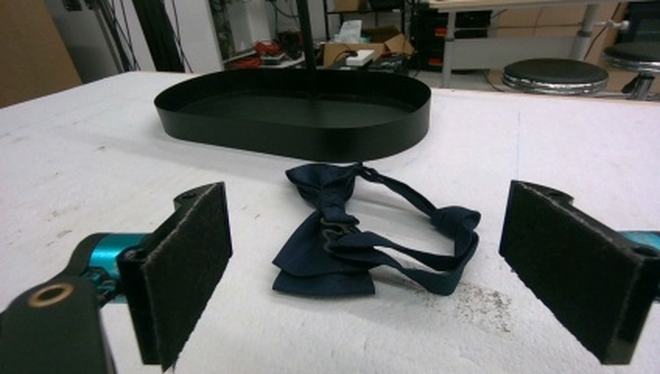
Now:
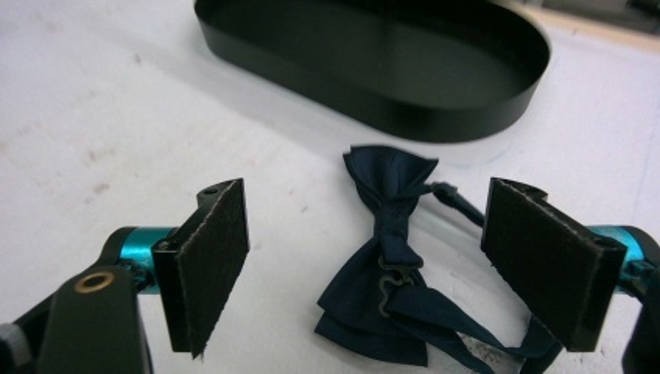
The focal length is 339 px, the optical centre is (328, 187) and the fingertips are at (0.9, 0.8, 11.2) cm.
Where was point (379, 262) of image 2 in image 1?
[321, 222]
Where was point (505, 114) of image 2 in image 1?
[410, 131]
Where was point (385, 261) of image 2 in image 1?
[326, 220]
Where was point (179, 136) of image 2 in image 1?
[141, 188]
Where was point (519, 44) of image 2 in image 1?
[412, 96]
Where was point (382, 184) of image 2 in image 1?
[318, 179]
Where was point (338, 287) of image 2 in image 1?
[290, 249]
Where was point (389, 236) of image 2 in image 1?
[328, 207]
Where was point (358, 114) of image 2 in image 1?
[297, 152]
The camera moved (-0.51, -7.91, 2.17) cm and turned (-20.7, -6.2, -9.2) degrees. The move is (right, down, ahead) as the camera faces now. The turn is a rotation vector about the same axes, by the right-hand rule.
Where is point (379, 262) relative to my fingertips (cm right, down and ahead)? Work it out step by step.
In image 1: (321, 222)
Lens distortion: small
With the camera's turn undone = (321, 222) rotated by (20.7, 6.2, 9.2) degrees = (363, 99)
Parallax in y = 99 - 262 = -163 px
Pixels from centre = 99 - 187 = -88 px
Depth = (focal length * move down - pixels from centre * move ahead) / parallax = (339 * (-7.91) - (-88) * 2.17) / (-163) = (-2681.49 - (-190.96)) / (-163) = -2490.53 / (-163) = 15.3 cm
Right of the camera = (x - centre x) * depth / focal length = (379 - 328) * 15.3 / 339 = 2.3 cm
Down from the camera = (y - centre y) * depth / focal length = (262 - 187) * 15.3 / 339 = 3.4 cm
From the fingertips = (right, down, depth) - fingertips = (2.3, 3.4, 15.3) - (0.9, 0.8, 11.2) = (1.4, 2.6, 4.1) cm
Is that point where the fingertips would close? no
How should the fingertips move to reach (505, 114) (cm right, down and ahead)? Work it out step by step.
In image 1: (410, 131)
Lens distortion: small
With the camera's turn undone = (410, 131) rotated by (20.7, 6.2, 9.2) degrees = (485, 7)
Parallax in y = 7 - 114 = -107 px
Pixels from centre = 7 - 187 = -180 px
Depth = (focal length * move down - pixels from centre * move ahead) / parallax = (339 * (-7.91) - (-180) * 2.17) / (-107) = (-2681.49 - (-390.6)) / (-107) = -2290.89 / (-107) = 21.4 cm
Right of the camera = (x - centre x) * depth / focal length = (505 - 328) * 21.4 / 339 = 11.2 cm
Down from the camera = (y - centre y) * depth / focal length = (114 - 187) * 21.4 / 339 = -4.6 cm
From the fingertips = (right, down, depth) - fingertips = (11.2, -4.6, 21.4) - (0.9, 0.8, 11.2) = (10.3, -5.4, 10.2) cm
Is that point where the fingertips would close? no
